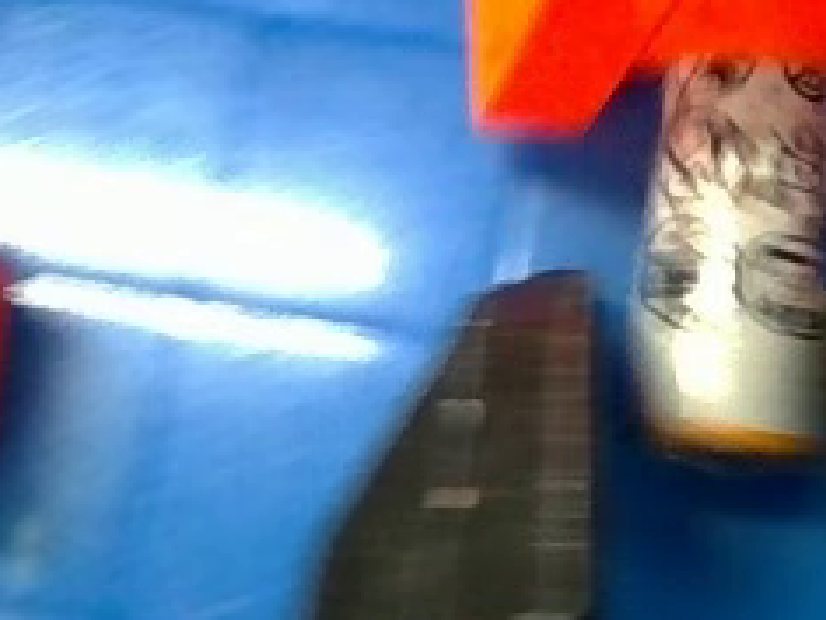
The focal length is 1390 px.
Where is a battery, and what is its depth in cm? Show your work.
Pixel: (736, 225)
Opposite edges: (641, 253), (823, 263)
Size in the image = √((823 - 641)² + (263 - 253)²) = 182 px
Actual size ≈ 1.5 cm
Depth = focal length · actual size / size in the image = 1390 · 1.5 / 182 = 11.5 cm
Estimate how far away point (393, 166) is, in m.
0.11
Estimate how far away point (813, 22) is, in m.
0.10
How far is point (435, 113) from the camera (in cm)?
11.1
